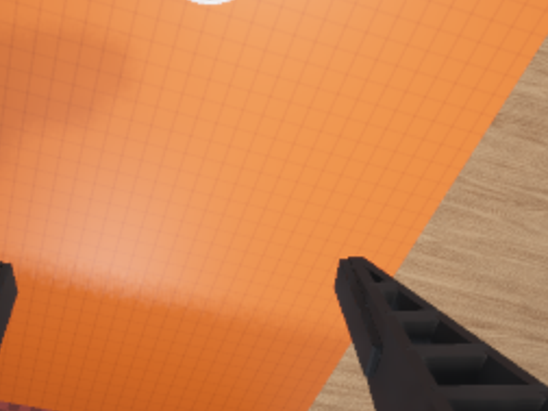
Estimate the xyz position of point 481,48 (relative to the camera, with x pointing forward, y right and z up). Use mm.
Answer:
(532, 181, 141)

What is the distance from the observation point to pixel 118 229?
0.584m

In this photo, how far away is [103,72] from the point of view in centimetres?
48.7

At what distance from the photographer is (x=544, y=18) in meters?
0.525

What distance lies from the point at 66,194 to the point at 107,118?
10.0 centimetres

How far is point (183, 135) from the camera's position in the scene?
1.754 feet

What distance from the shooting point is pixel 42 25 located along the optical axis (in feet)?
1.494

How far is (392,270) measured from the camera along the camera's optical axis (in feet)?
2.185

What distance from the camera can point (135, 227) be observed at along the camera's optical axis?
58.5 cm

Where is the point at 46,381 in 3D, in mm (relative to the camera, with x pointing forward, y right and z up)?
(699, -301, -233)

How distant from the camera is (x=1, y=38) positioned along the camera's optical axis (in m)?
0.455

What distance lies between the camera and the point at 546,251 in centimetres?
171.7

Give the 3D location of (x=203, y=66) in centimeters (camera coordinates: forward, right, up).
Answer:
(49.9, -6.6, 12.7)
